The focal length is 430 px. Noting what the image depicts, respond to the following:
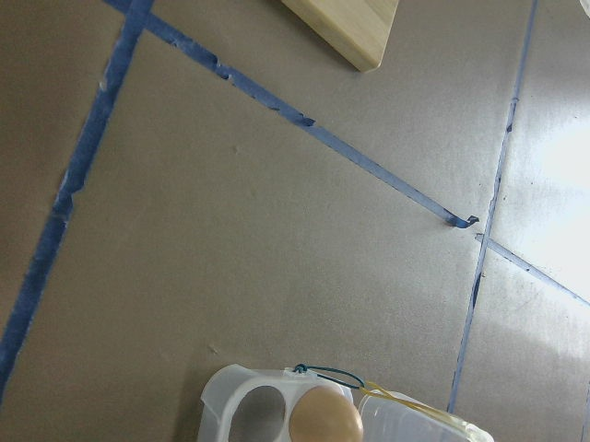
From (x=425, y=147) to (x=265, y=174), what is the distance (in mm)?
182

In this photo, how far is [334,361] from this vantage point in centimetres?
33.5

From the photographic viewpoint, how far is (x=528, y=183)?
530 millimetres

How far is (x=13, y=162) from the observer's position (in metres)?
0.201

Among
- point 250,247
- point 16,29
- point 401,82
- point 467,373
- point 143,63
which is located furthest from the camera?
point 467,373

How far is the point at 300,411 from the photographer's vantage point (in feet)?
0.881

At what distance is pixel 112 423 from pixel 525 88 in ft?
1.798

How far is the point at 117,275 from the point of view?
232 mm

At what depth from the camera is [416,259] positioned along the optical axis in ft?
1.296

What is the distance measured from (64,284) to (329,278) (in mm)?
182

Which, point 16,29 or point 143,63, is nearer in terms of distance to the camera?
point 16,29

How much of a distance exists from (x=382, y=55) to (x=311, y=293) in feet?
0.625

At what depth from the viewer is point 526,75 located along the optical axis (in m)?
0.520

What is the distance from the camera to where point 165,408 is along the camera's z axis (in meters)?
0.251

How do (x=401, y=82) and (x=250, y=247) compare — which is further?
(x=401, y=82)

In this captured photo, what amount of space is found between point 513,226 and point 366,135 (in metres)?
0.269

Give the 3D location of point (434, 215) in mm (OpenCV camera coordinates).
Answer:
(133, -8, 410)

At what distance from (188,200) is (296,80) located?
0.117 metres

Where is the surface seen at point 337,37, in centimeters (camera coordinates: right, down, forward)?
(3.1, -13.4, 30.9)

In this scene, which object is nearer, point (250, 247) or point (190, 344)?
point (190, 344)

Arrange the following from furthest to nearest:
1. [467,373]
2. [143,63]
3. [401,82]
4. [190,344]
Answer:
[467,373], [401,82], [190,344], [143,63]

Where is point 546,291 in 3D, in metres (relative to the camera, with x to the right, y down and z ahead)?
(0.336, 0.091, 0.573)

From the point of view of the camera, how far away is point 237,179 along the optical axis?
0.905 ft
